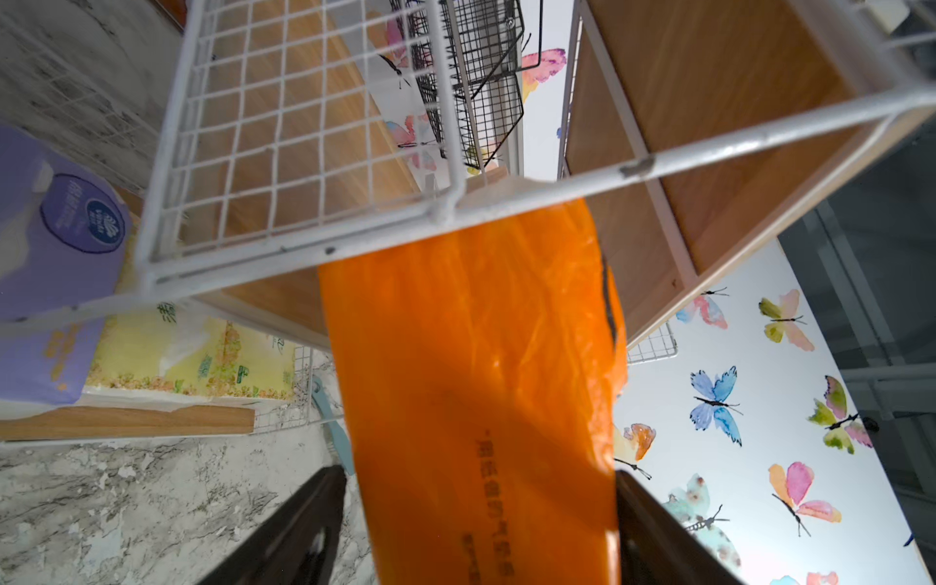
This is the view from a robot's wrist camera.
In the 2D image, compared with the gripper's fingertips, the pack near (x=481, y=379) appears higher.
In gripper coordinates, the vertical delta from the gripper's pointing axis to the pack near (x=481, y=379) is 3.8cm up.
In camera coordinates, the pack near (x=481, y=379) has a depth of 7.5cm.
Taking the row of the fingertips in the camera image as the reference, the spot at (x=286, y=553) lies below it.
